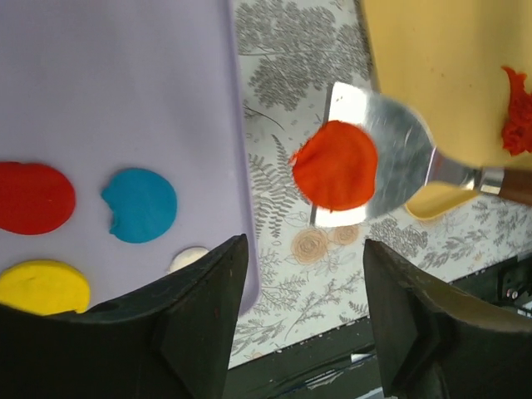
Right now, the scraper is 11.6 centimetres from the gripper tips.
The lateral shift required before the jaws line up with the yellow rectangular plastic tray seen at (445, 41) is 13.3 centimetres right.
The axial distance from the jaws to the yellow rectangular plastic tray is 25.7 centimetres.
